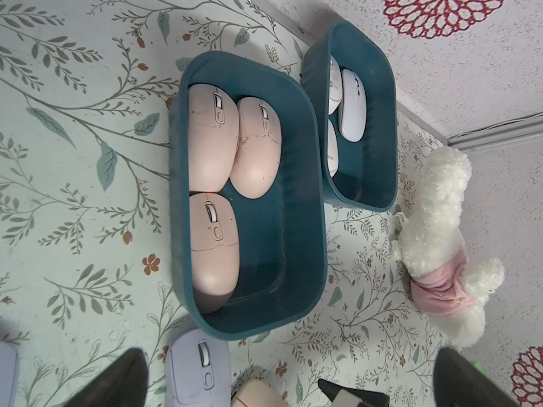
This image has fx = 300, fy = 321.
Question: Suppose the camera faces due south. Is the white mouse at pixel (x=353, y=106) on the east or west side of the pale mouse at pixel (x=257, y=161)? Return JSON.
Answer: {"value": "west"}

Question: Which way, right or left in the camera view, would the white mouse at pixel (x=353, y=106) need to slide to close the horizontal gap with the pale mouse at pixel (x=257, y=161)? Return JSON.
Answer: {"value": "left"}

